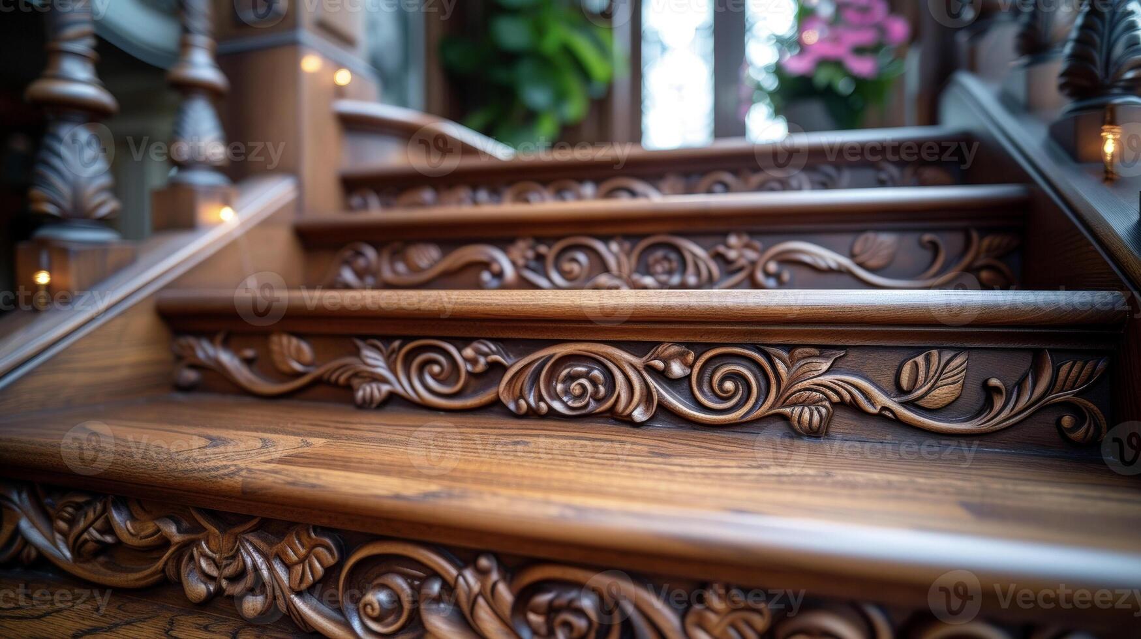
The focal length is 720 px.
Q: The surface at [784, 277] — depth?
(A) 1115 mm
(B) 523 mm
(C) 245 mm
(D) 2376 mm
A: A
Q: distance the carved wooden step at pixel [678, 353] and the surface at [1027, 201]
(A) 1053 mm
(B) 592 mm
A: B
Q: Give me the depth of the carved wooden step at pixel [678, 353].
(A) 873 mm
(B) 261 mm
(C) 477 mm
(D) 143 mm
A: A
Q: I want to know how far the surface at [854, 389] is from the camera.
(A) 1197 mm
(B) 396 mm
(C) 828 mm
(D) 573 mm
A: C
